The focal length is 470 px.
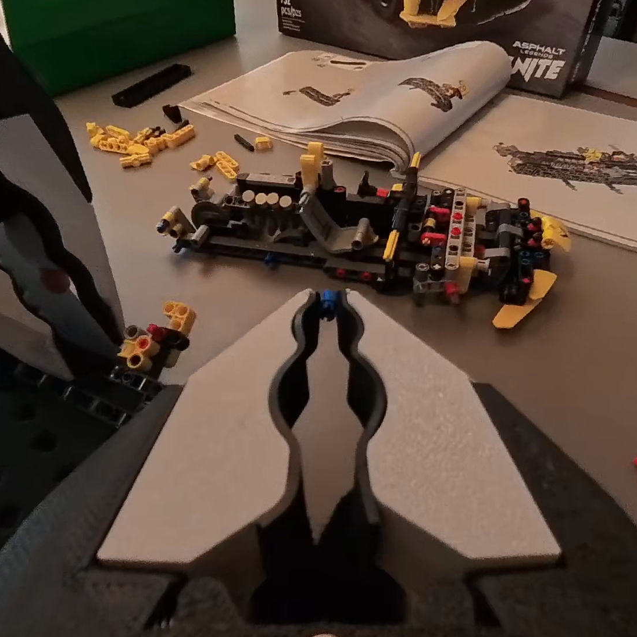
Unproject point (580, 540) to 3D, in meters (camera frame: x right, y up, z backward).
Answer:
(0.037, -0.032, -0.063)

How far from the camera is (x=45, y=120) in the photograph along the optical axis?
206 millimetres

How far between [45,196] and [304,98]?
1.152 feet

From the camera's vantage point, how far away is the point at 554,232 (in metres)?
0.268

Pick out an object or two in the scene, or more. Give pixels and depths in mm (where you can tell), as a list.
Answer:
- sub-assembly [154,337]: 210 mm
- small blue pin [327,300]
- open instruction booklet [366,100]

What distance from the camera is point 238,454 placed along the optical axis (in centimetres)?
7.9

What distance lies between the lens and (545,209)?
0.334 metres

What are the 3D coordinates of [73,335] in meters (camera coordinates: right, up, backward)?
(-0.121, -0.010, -0.236)

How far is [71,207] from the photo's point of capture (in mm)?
208

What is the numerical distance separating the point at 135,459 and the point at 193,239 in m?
0.242

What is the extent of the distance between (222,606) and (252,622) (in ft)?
0.367

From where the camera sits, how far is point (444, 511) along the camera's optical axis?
6.8 centimetres

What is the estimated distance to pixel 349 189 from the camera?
370 mm

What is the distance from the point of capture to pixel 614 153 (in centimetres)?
38.4
